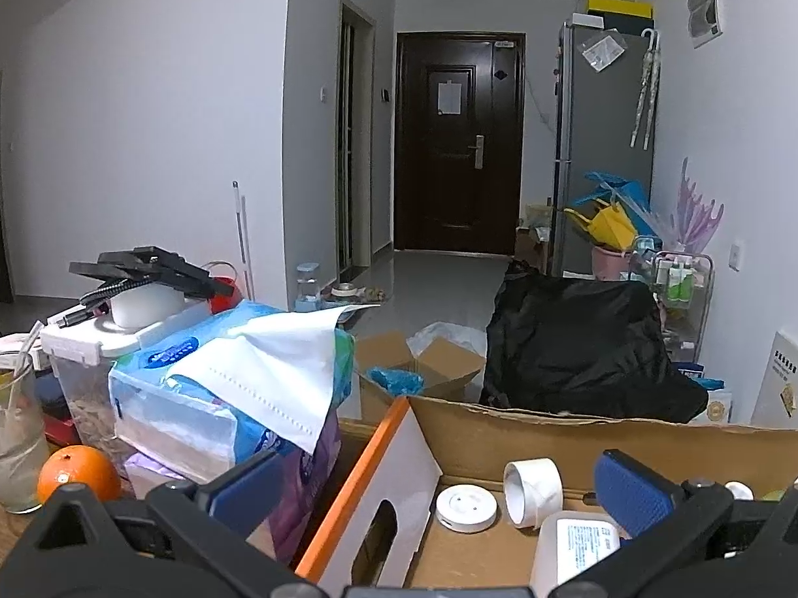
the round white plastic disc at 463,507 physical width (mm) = 41
